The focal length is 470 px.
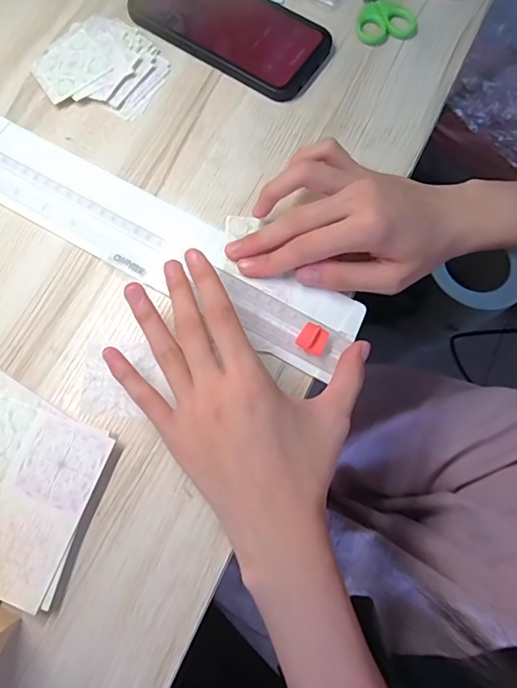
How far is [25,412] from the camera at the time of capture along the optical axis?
0.293 metres

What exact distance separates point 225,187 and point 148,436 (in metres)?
0.188

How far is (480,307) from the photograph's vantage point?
33.74 inches

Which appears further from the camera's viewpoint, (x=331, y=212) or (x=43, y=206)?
(x=43, y=206)

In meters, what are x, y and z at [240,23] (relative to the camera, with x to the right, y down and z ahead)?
(-0.015, -0.267, 0.369)

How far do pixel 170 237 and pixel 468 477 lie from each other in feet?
1.178

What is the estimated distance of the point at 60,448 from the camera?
29.0 cm

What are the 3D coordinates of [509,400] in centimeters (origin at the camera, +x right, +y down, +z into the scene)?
(24.4, 5.3, 47.4)

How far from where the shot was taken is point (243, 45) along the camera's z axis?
1.207 feet

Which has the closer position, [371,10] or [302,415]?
[302,415]

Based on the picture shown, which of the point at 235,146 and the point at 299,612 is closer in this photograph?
the point at 299,612

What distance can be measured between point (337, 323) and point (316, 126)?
0.161 m

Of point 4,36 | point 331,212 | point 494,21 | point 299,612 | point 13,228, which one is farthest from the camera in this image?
point 494,21

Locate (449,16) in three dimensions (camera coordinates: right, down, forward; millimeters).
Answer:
(165, -283, 389)

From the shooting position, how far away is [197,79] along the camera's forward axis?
0.370 metres

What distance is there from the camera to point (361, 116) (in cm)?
36.6

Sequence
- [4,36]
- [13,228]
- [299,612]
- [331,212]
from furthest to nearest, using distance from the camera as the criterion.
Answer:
[4,36], [13,228], [331,212], [299,612]

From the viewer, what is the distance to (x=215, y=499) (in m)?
0.269

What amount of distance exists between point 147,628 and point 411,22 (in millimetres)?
490

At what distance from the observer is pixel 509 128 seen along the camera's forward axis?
65.2 cm

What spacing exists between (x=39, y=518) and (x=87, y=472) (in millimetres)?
35

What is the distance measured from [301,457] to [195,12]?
1.190 feet

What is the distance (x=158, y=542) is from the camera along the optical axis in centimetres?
29.1
